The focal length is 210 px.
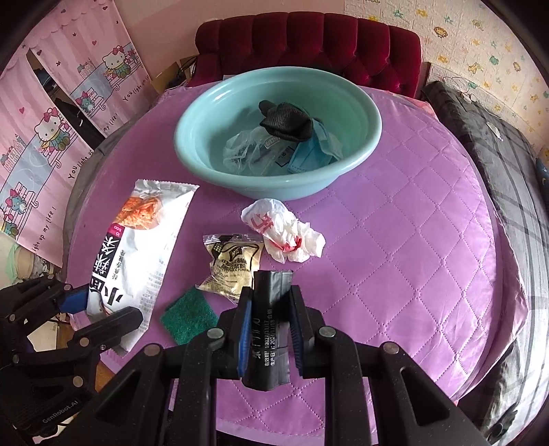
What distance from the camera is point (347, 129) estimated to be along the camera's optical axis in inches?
10.75

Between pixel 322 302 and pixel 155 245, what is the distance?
179 millimetres

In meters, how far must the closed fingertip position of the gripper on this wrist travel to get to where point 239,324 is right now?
0.047

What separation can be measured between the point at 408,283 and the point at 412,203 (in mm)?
115

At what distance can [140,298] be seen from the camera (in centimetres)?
12.2

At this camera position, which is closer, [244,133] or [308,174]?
[308,174]

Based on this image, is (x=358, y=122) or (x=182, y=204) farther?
(x=358, y=122)

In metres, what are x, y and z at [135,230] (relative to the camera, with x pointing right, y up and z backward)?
(-0.091, 0.005, -0.121)

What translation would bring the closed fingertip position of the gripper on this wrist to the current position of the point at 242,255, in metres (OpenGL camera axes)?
(-0.033, 0.016, -0.110)

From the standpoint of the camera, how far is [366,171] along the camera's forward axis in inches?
11.05

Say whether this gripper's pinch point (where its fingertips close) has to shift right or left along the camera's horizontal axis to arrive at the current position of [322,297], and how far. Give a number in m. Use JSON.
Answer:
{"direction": "right", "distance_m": 0.057}

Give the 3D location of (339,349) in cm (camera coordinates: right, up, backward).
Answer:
(2.5, -4.1, -6.7)

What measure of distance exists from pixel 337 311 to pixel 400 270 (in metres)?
0.092

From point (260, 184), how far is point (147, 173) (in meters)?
0.287

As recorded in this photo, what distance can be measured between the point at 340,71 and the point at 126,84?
1369mm

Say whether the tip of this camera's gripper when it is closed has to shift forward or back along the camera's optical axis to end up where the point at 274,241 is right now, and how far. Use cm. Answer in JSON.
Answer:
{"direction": "forward", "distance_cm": 9.2}

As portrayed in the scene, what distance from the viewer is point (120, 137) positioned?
1.331 feet

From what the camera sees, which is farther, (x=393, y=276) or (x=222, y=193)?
(x=222, y=193)

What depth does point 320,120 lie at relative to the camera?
0.303 meters

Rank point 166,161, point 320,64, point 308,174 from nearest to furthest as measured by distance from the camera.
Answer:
point 308,174 < point 166,161 < point 320,64

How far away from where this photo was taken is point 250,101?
12.32 inches

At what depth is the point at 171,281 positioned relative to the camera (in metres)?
0.261

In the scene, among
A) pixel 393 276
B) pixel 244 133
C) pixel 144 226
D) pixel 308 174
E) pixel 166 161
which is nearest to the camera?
pixel 144 226

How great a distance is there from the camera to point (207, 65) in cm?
85.3

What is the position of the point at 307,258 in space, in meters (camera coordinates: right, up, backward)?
(0.041, -0.022, -0.232)

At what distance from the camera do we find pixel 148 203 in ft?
0.419

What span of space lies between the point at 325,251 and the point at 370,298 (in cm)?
7.8
